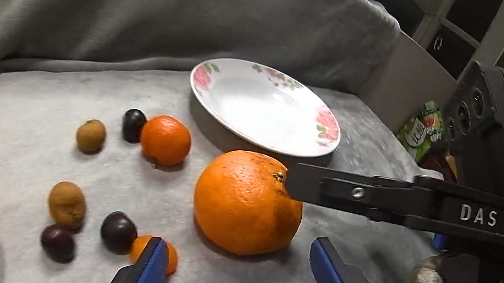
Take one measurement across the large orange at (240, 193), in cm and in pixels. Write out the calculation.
Actual size ≈ 6.7 cm
Edge pixels: (223, 154), (266, 252)
Size in the image = √((266 - 223)² + (252 - 154)²) = 107 px
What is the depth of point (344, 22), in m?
0.355
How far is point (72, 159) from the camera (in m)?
0.176
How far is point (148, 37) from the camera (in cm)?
27.6
